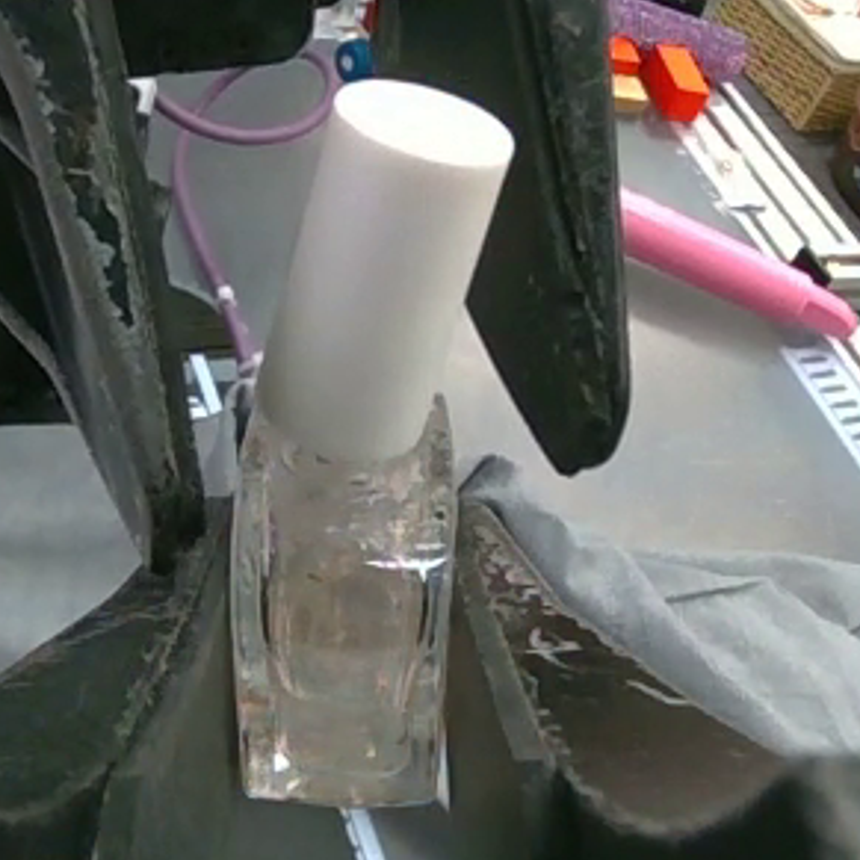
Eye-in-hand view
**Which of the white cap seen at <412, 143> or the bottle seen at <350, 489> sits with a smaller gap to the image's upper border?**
The white cap

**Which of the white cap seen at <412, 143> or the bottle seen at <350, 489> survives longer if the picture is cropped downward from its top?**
The bottle

